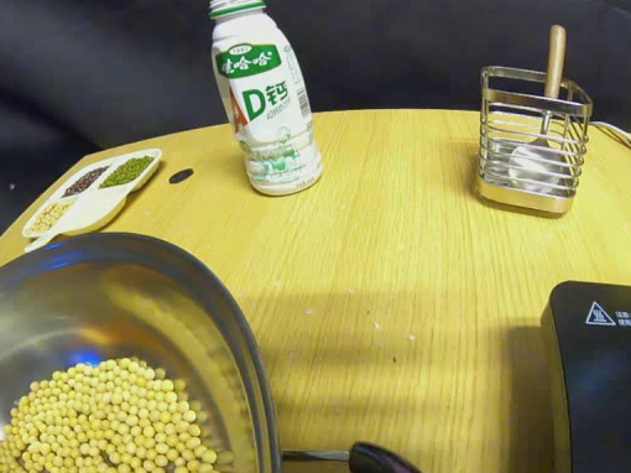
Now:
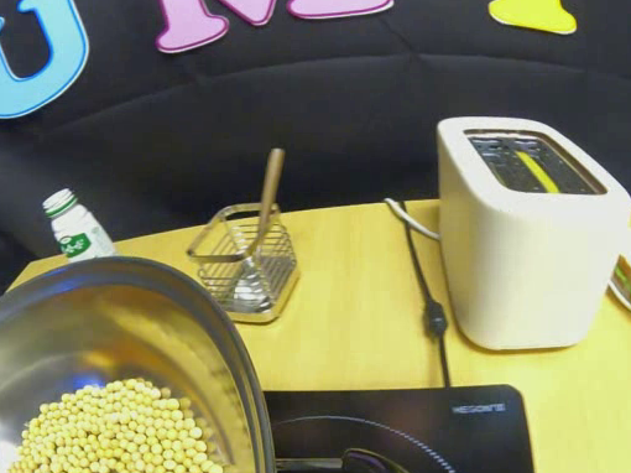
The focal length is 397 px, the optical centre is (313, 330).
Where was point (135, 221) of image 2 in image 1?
hidden
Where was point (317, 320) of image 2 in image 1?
[622, 233]
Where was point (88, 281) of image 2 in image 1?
moved
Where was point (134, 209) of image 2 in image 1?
hidden
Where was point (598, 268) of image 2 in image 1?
out of view
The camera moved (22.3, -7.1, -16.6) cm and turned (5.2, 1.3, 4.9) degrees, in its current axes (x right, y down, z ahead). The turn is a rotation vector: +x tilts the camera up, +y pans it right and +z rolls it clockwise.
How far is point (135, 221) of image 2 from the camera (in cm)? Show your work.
In image 1: hidden, so can't triangulate
Estimated depth ~ 73.6 cm
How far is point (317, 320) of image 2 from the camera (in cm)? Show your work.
In image 1: (622, 233)
Lens distortion: too large to triangulate
Estimated depth ~ 41.0 cm
